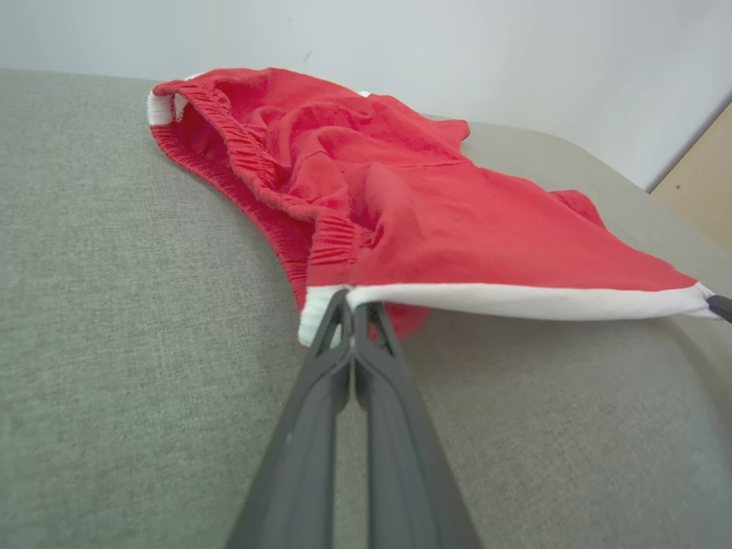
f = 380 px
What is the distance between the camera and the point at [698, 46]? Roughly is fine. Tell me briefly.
The depth is 83 centimetres.
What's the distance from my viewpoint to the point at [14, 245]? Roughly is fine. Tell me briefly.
The camera is 13 centimetres from the point at [14, 245].
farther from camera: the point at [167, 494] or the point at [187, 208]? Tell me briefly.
Looks like the point at [187, 208].
